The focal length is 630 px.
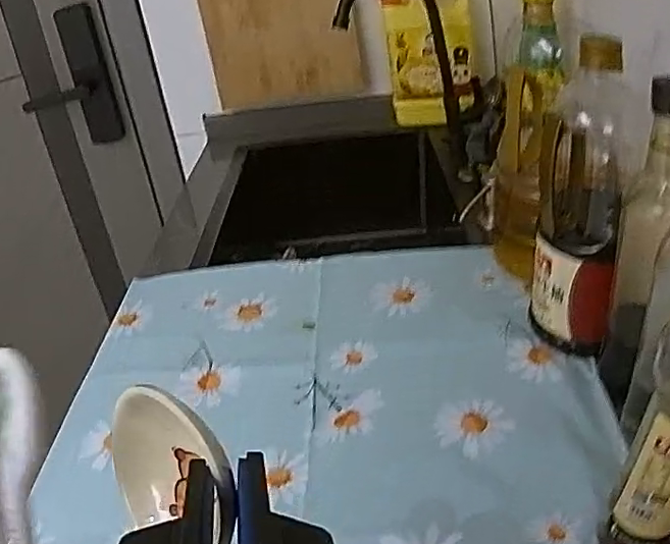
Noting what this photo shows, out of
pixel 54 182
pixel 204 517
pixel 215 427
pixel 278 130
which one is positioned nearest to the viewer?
pixel 204 517

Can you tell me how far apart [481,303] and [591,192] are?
175 millimetres

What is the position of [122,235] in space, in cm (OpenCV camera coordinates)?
(-44.4, -8.0, 126.7)

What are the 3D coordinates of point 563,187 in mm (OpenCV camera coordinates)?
(184, -68, 476)

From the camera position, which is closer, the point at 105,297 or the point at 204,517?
the point at 204,517

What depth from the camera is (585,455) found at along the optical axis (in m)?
0.421

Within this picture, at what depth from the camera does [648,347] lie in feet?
1.272

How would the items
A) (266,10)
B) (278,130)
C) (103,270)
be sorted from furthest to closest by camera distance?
(103,270) → (278,130) → (266,10)

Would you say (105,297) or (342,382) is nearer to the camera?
(342,382)

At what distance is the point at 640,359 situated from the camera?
405mm

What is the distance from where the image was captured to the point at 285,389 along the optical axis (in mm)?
522

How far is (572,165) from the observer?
1.514 ft

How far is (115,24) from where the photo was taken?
102.3cm

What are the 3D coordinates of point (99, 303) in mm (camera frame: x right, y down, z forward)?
(-536, 68, 1360)

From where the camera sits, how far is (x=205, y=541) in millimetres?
90

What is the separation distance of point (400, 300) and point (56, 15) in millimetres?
847

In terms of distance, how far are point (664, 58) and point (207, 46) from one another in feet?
2.589

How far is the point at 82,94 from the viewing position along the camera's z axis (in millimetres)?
1081

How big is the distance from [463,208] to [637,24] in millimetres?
347

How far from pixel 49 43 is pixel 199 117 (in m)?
0.327

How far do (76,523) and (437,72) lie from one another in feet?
2.800

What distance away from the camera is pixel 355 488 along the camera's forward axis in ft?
1.395

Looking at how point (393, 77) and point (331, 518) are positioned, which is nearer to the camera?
point (331, 518)
